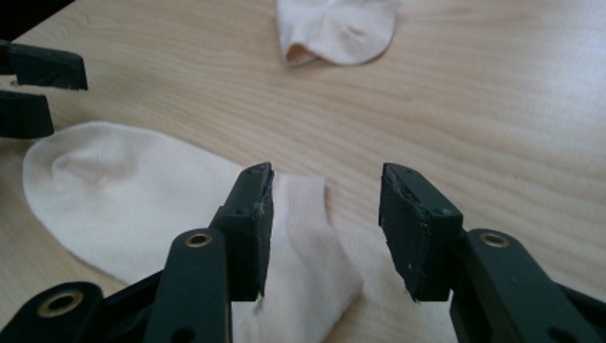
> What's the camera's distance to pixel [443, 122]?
16 cm
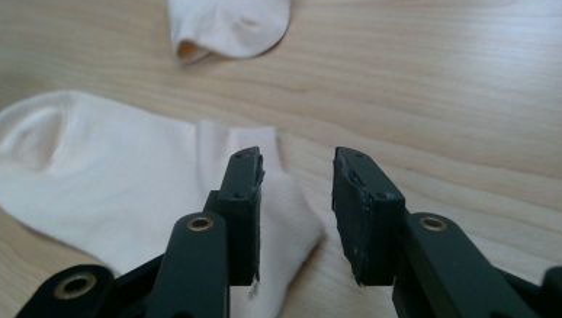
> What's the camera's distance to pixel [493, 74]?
15 cm
